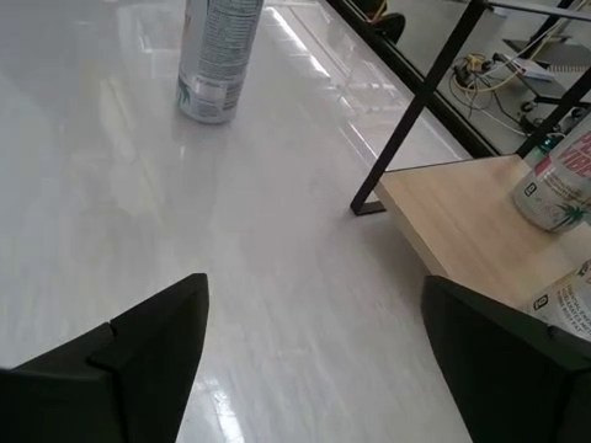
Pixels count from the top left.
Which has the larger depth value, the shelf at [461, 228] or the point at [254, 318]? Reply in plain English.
Farther: the shelf at [461, 228]
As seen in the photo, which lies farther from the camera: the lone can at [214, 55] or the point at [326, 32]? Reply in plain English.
The point at [326, 32] sits farther back.
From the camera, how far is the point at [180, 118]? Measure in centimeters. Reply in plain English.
Its depth is about 36.9 cm.
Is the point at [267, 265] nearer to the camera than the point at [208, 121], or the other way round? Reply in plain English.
The point at [267, 265], by the look of it.
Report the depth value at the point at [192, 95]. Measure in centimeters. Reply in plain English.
Around 35.6 cm.
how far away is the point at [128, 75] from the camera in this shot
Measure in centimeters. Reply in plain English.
The depth is 38.5 cm.
